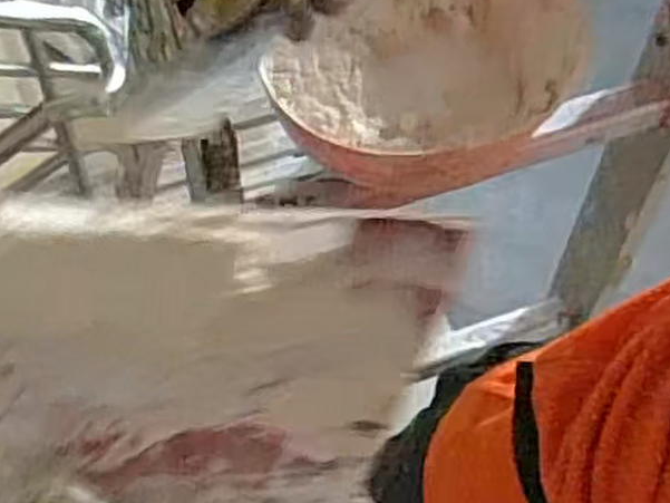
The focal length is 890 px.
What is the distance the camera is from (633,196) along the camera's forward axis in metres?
0.743

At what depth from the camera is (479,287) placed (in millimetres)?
875

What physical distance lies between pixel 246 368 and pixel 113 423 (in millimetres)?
41

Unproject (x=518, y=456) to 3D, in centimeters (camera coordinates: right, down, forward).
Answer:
(10.8, 12.2, 53.0)

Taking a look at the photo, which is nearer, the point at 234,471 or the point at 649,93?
the point at 234,471

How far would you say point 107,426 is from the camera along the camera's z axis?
9.40 inches

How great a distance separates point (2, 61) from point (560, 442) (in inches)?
81.94

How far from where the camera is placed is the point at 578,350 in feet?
1.571

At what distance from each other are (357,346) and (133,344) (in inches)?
2.67

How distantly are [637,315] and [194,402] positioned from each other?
0.286m

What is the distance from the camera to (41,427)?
0.231 metres

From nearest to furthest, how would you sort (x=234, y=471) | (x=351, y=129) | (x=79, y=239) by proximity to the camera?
(x=79, y=239)
(x=234, y=471)
(x=351, y=129)

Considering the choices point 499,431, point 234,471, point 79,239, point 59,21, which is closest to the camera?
point 79,239

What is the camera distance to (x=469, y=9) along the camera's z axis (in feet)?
2.130

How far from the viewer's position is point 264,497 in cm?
26.1

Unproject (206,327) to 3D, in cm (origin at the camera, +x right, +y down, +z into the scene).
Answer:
(-3.5, 2.1, 24.2)

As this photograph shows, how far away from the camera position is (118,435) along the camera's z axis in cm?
24.0

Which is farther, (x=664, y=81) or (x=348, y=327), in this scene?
(x=664, y=81)

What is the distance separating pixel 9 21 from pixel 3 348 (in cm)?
198.6

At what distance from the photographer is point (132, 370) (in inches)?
9.37

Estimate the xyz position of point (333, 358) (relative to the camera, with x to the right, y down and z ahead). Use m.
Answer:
(0.000, 0.032, 0.262)

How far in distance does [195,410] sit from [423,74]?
44.2 cm

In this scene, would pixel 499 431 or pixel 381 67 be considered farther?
pixel 381 67
